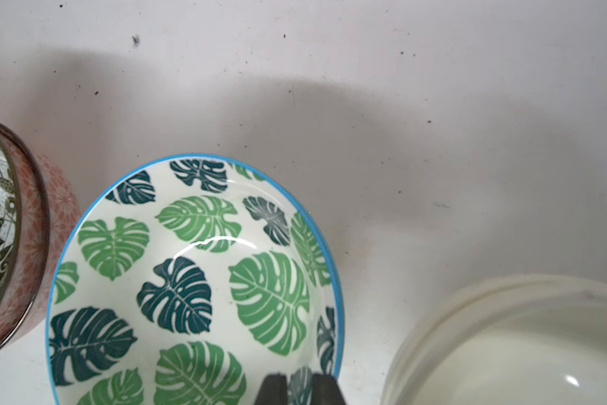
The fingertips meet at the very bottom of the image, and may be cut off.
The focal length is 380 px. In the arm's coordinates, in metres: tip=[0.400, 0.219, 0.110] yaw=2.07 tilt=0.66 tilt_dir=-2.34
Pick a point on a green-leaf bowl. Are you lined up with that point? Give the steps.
Green-leaf bowl: pixel (192, 300)
Where the gripper would land if it went straight down: (319, 350)
Error right in the image ~ -0.072 m
Error up in the image ~ 0.008 m
Image right, in the arm's axes = (cos(yaw), sin(yaw)) = (cos(2.07), sin(2.07)) = (-0.479, 0.878)
Image up, in the arm's axes = (-sin(yaw), cos(yaw)) = (-0.878, -0.479)
Move = error right * image right + error up * image up = -0.072 * (-0.479, 0.878) + 0.008 * (-0.878, -0.479) = (0.027, -0.067) m
New position = tip + move = (0.400, 0.219) + (0.027, -0.067) = (0.427, 0.152) m
Length of the move = sqrt(0.027**2 + (-0.067)**2) = 0.072 m
Lined up (within 0.02 m)? 0.072 >= 0.02, so no
